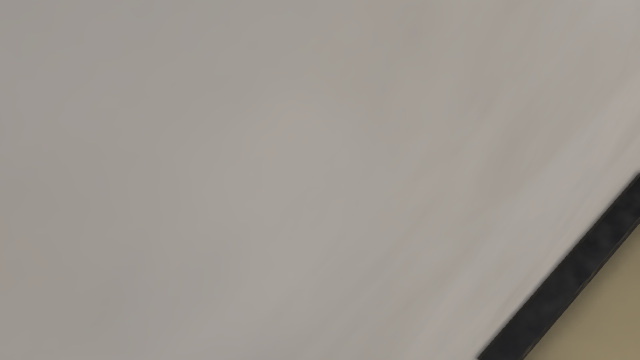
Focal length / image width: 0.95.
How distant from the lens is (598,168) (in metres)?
1.140

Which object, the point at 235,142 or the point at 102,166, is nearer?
the point at 102,166

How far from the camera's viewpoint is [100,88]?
0.845ft

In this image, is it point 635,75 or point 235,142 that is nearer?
point 235,142

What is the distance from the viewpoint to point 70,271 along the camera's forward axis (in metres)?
0.308

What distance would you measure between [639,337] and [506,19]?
1.243 meters

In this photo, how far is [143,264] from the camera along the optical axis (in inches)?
13.63

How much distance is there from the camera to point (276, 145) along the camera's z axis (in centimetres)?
37.1

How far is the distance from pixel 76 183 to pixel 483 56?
1.155 feet

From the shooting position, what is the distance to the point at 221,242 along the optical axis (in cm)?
38.9

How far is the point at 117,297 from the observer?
0.347 metres

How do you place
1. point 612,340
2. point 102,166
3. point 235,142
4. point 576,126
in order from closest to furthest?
point 102,166 < point 235,142 < point 576,126 < point 612,340

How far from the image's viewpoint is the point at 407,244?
25.12 inches

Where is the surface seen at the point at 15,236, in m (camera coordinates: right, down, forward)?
(-0.136, 0.025, 0.271)

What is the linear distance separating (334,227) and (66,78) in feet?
0.934

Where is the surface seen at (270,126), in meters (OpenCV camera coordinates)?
(-0.029, -0.031, 0.356)

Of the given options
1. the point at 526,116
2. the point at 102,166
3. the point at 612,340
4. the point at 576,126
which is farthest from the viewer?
the point at 612,340

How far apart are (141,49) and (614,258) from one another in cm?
155.9

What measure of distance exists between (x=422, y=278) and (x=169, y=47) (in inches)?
21.41

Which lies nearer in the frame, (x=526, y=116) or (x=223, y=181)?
(x=223, y=181)

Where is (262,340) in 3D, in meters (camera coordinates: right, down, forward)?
(-0.049, 0.137, 0.520)

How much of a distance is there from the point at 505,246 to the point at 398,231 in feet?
1.412

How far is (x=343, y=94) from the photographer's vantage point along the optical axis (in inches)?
15.38
